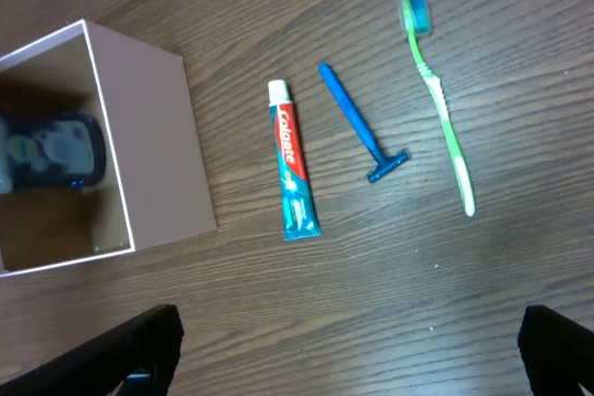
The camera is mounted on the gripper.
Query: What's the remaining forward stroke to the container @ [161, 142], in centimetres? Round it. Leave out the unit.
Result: 24
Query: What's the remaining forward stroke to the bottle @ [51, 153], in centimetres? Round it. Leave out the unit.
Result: 27
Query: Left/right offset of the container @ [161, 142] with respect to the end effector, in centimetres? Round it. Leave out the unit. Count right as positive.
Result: -17
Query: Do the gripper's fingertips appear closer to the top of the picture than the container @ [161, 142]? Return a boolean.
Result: false
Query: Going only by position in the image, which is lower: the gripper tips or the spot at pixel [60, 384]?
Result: the spot at pixel [60, 384]
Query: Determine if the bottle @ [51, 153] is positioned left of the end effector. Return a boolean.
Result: true
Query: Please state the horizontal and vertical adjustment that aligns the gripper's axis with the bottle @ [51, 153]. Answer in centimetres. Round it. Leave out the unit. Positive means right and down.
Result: (-30, 4)
